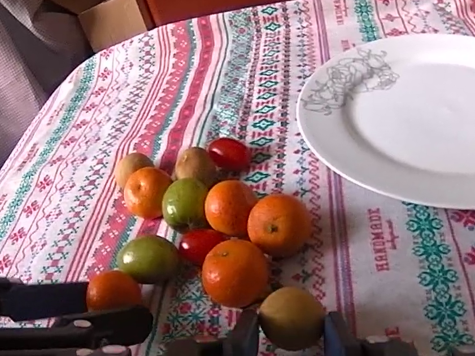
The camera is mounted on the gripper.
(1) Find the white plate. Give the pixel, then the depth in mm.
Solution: <447, 119>, 261 millimetres
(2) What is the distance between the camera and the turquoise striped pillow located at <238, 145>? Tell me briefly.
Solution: This photo doesn't show any turquoise striped pillow.
